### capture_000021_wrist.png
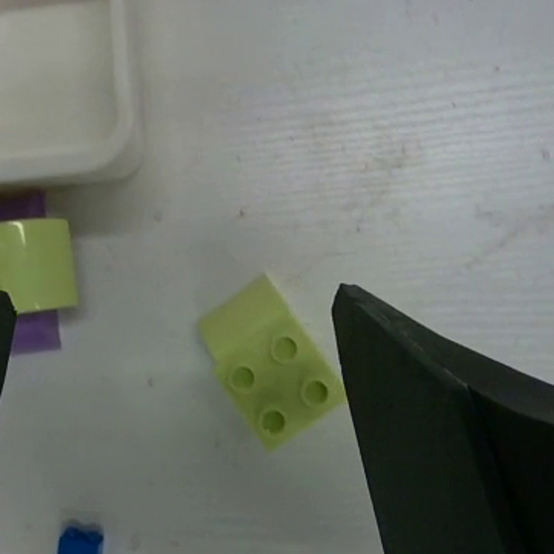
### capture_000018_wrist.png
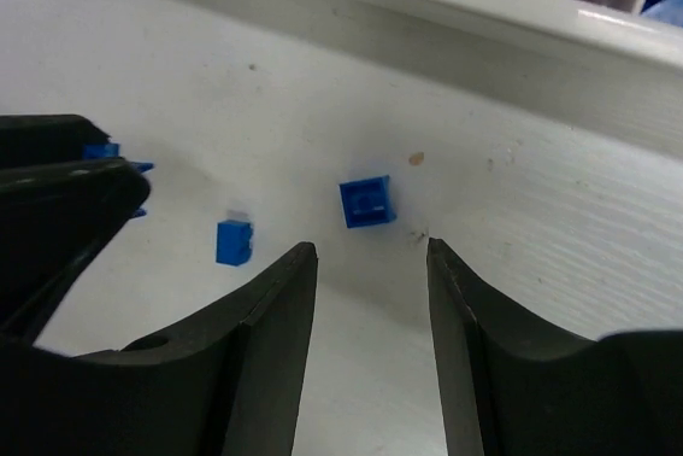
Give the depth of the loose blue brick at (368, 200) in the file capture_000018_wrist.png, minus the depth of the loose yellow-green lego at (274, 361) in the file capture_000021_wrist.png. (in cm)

-2.6 cm

